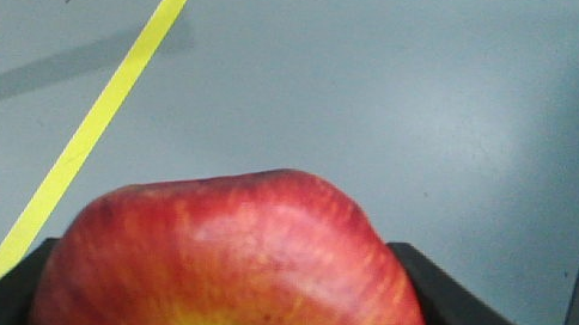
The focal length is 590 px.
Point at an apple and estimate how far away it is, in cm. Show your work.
Location: (227, 308)
Opposite edges: (31, 305), (418, 305)
Size in the image = 418 − 31 = 387 px
Real size ≈ 6.0 cm
Depth = focal length × real size ÷ size in the image = 590 × 6.0 ÷ 387 = 9.1 cm
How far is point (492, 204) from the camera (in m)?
1.116
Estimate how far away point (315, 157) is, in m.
1.188
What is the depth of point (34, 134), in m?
1.272
